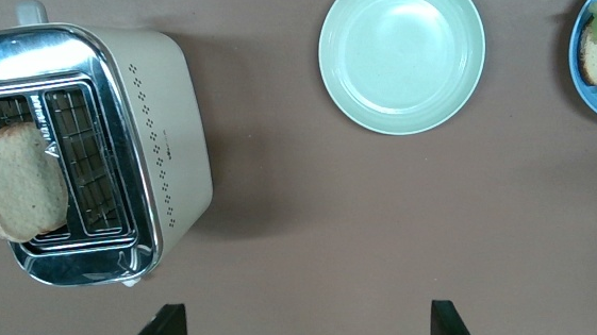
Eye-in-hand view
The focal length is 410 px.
If the camera had to face away from the mint-green plate at (403,36), which way would it rotate, right or left?
=> left
Suppose the robot wants the toaster to leave its view as fast as possible. Should it rotate the camera right or left?
=> right
If the camera panned right, would the toaster's distance from the centre of the view grow?
=> yes
